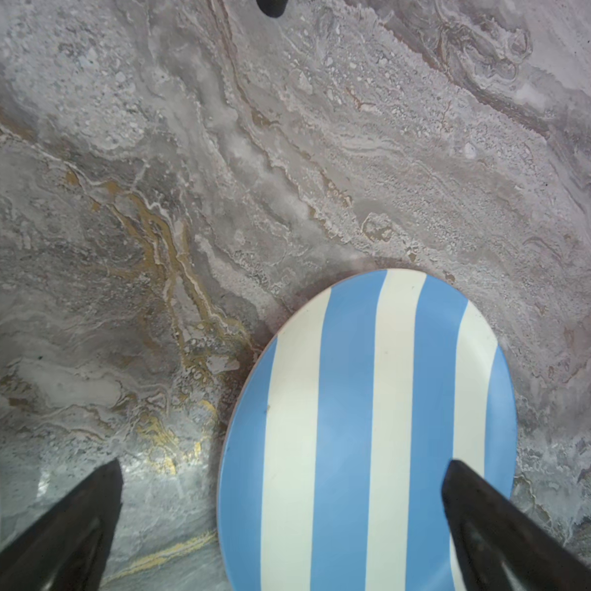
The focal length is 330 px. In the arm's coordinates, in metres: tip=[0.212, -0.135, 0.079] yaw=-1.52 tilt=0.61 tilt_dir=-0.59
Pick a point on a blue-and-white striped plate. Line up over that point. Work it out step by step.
Blue-and-white striped plate: pixel (379, 386)
Where the gripper would land: (221, 404)
Offset right in the picture ≈ 0.090 m
Offset up in the picture ≈ -0.001 m
Picture right, in the arm's axes = (cos(yaw), sin(yaw)) = (cos(-1.52), sin(-1.52)) = (0.051, -0.999)
Picture up, in the arm's axes = (-sin(yaw), cos(yaw)) = (0.999, 0.051)
Move = offset right * picture right + offset up * picture up = 0.090 * (0.051, -0.999) + (-0.001) * (0.999, 0.051) = (0.004, -0.090) m
New position = tip + move = (0.212, -0.135) + (0.004, -0.090) = (0.216, -0.225) m
Length of the move = sqrt(0.004^2 + (-0.090)^2) = 0.090 m
Lined up already (within 0.02 m)? 0.090 >= 0.02, so no
